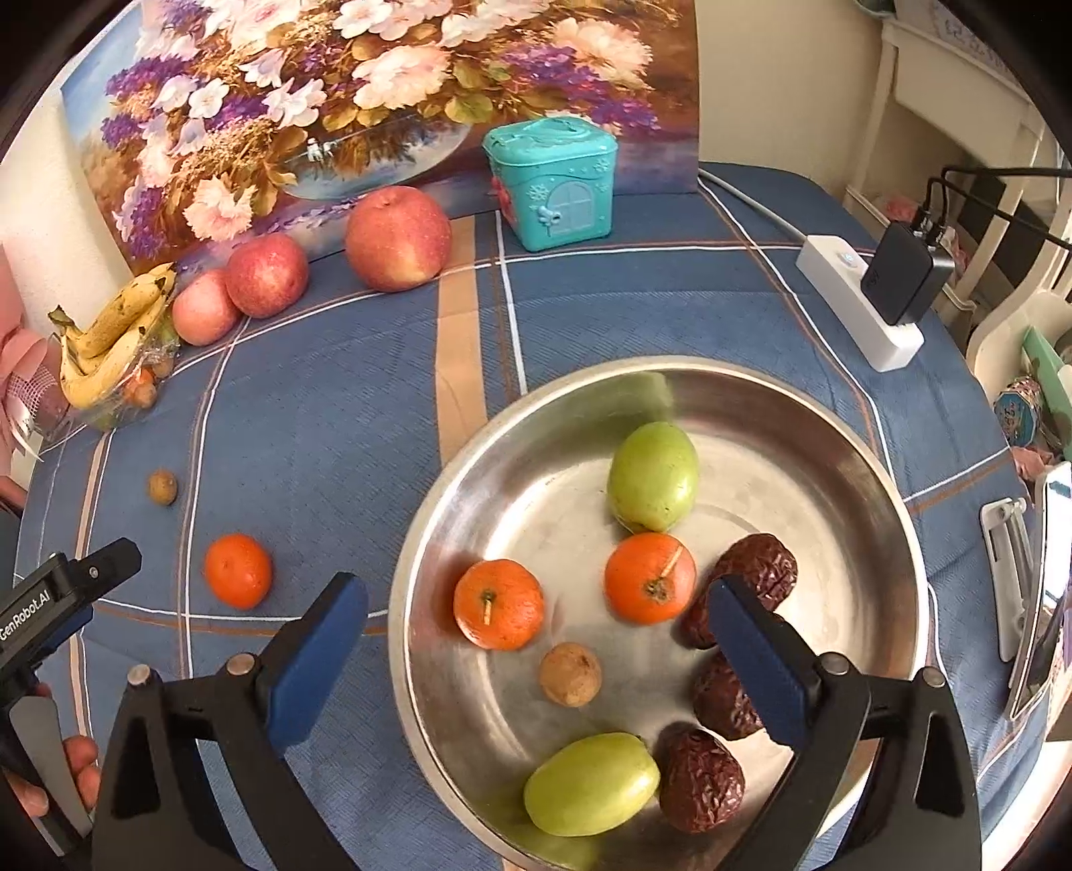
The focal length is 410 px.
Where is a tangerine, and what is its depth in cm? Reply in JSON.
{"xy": [496, 597], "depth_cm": 14.5}
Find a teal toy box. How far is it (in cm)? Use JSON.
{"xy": [553, 167], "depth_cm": 20.8}
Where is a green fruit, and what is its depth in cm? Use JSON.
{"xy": [656, 463], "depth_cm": 15.6}
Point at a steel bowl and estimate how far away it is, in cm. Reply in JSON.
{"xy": [522, 494], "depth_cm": 18.3}
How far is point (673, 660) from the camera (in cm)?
15.2
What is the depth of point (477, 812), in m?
0.10
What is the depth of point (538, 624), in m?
0.15
